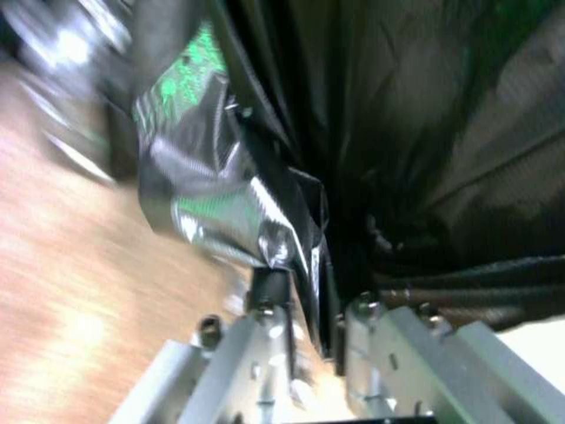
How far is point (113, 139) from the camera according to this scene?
40.1cm

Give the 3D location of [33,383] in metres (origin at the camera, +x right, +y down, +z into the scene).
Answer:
(-0.229, 0.119, 0.262)

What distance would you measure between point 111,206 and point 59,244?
7.4 cm

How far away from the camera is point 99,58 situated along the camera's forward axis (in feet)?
1.241

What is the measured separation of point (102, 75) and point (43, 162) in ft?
0.365

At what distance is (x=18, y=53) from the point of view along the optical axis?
1.263 feet

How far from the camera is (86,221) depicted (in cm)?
35.7

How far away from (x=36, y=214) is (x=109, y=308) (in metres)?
0.116

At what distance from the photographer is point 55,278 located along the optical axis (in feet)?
1.007

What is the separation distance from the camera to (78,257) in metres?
0.332

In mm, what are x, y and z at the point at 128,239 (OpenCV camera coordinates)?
(-203, 28, 379)

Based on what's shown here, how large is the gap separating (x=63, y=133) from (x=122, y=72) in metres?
0.102

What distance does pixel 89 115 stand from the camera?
1.246ft

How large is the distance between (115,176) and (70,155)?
0.057 metres

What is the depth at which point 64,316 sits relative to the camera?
29.7 centimetres

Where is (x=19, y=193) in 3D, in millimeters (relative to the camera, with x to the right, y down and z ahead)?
(-301, -16, 328)

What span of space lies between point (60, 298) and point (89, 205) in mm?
103

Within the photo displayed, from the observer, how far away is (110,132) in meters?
0.395
